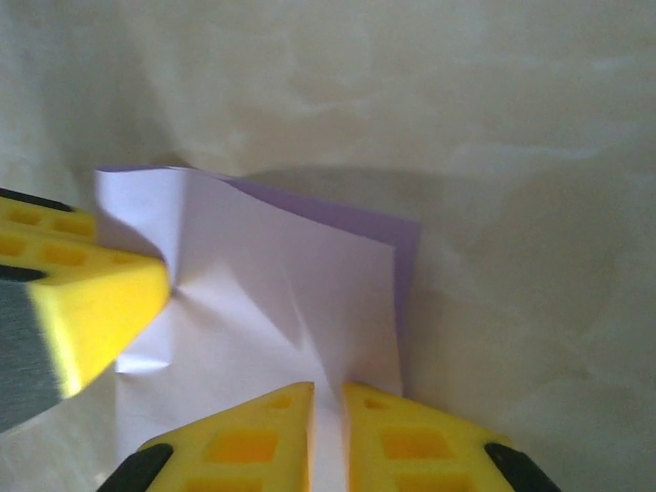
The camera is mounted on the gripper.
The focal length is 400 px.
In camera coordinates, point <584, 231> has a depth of 6.2 centimeters.
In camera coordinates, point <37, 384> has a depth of 9.6 centimeters.
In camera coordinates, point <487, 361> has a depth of 7.3 centimeters.
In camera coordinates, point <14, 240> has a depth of 9.9 centimeters.
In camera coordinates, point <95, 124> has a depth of 13.9 centimeters.
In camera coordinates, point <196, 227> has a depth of 11.3 centimeters.
